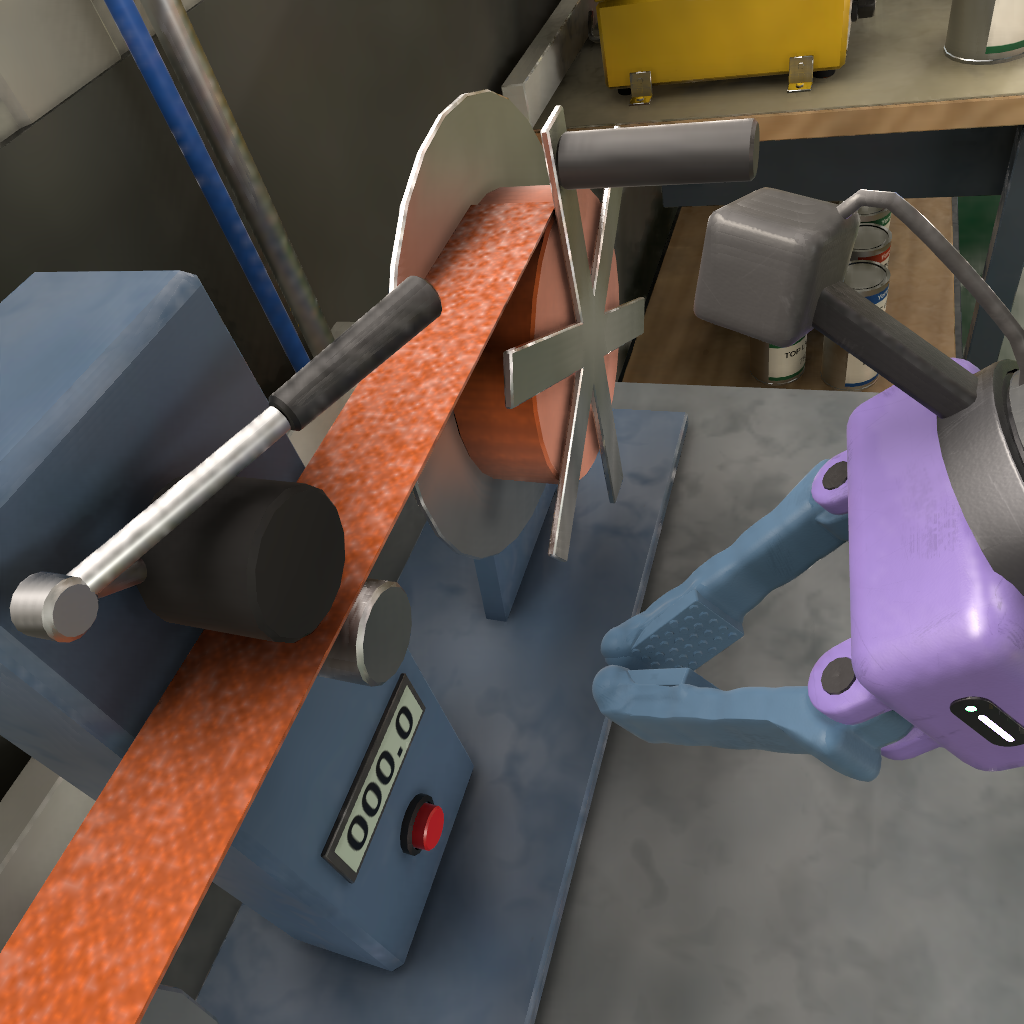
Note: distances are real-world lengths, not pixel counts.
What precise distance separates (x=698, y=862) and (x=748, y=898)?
30 mm

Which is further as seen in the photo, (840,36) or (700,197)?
(700,197)

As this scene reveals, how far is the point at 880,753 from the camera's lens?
18.6cm

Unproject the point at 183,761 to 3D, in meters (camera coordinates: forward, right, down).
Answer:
(0.224, -0.090, 0.068)

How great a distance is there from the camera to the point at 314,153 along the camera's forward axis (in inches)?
30.49

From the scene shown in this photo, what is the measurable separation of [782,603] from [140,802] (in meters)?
0.426

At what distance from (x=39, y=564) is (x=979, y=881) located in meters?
0.444

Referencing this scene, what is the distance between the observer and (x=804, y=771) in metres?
0.466

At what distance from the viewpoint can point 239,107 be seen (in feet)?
2.219

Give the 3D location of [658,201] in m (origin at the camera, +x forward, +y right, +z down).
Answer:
(2.125, 0.379, -0.804)

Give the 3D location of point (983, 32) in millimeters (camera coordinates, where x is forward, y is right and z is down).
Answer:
(938, 539, -548)

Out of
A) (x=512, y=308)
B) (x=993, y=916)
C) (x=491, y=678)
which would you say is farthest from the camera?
(x=491, y=678)

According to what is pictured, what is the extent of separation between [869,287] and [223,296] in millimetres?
1195

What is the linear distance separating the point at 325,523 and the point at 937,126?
100.8cm

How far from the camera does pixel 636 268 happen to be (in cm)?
197.6

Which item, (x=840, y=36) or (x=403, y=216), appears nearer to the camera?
(x=403, y=216)

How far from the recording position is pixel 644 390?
70.9cm

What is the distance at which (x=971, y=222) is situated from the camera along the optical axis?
2.075 meters

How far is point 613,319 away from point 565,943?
13.51 inches

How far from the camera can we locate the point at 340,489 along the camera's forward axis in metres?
0.284

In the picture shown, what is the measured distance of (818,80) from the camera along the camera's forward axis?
102.3 cm

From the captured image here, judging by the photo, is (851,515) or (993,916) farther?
(993,916)

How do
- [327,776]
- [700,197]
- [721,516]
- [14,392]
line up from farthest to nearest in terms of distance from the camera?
1. [700,197]
2. [721,516]
3. [327,776]
4. [14,392]
